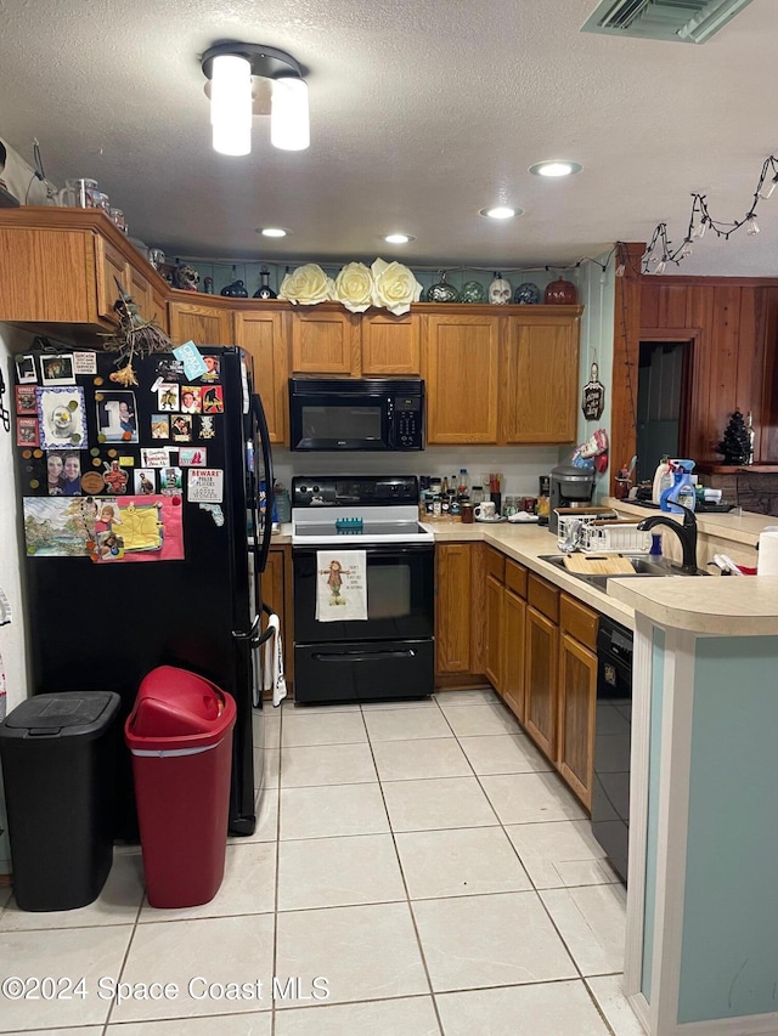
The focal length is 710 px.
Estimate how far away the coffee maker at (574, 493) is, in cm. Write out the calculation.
Endpoints: (556, 466), (556, 532)
Real span ≈ 35.8 cm
Apparent span = 532 - 466 = 66 px
Distance = focal length × real span / apparent span = 710 × 35.8 / 66 = 385.1 cm
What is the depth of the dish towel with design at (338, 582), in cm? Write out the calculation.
Endpoints: (342, 550), (342, 621)
Real span ≈ 36.2 cm
Apparent span = 621 - 550 = 71 px
Distance = focal length × real span / apparent span = 710 × 36.2 / 71 = 362.0 cm
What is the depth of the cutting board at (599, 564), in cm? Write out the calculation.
Endpoints: (563, 563), (633, 566)
Real span ≈ 27.8 cm
Apparent span = √((633 - 563)² + (566 - 563)²) = 70 px
Distance = focal length × real span / apparent span = 710 × 27.8 / 70 = 282.0 cm
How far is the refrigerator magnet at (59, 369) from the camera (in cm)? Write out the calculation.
Endpoints: (40, 369), (74, 369)
Real span ≈ 11.1 cm
Apparent span = 74 - 40 = 34 px
Distance = focal length × real span / apparent span = 710 × 11.1 / 34 = 231.8 cm
